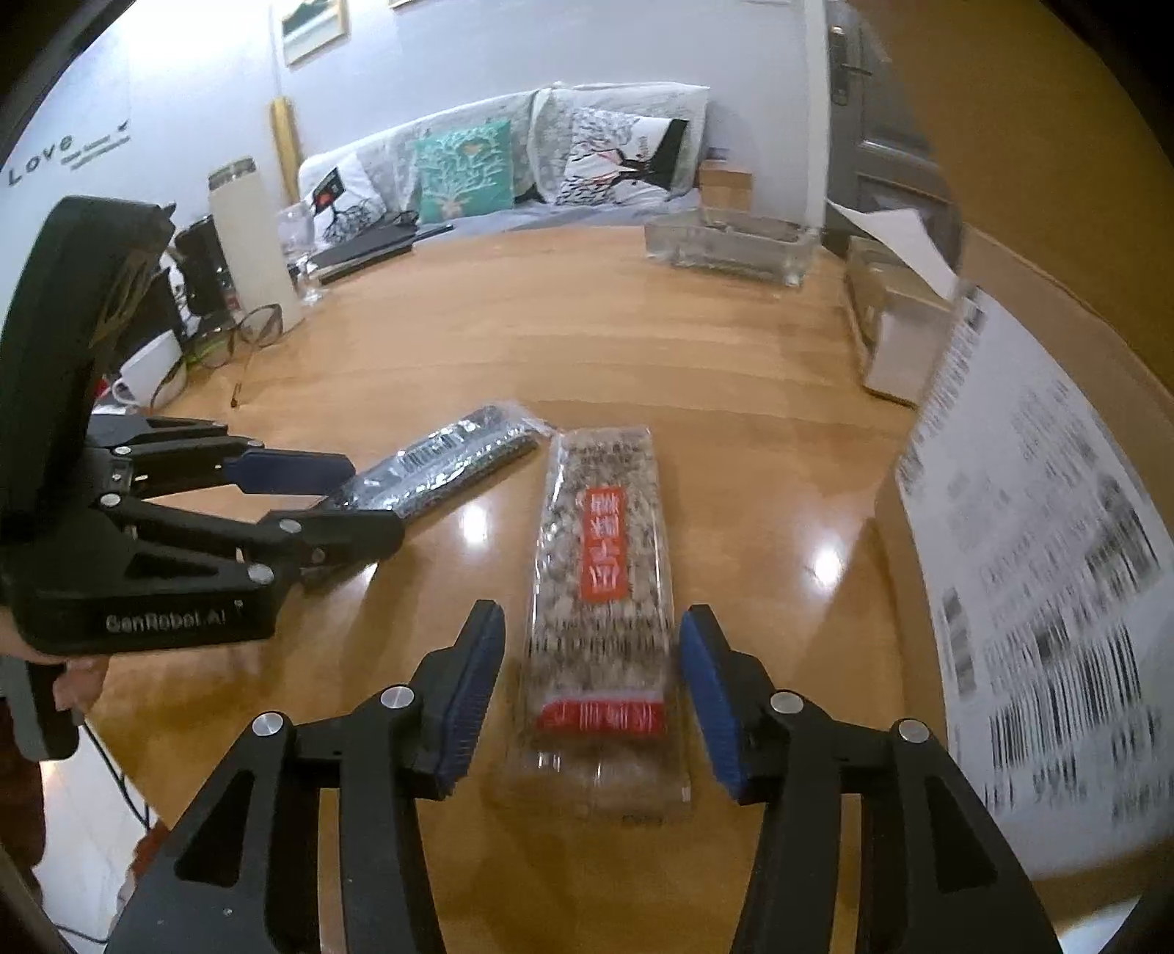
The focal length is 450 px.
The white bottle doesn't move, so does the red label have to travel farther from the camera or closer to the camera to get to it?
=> farther
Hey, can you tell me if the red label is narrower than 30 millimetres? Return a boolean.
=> true
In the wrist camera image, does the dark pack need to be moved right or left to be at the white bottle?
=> left
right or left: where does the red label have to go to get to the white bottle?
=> left
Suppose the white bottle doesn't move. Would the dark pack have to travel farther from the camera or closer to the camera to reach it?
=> farther
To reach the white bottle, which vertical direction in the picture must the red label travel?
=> up
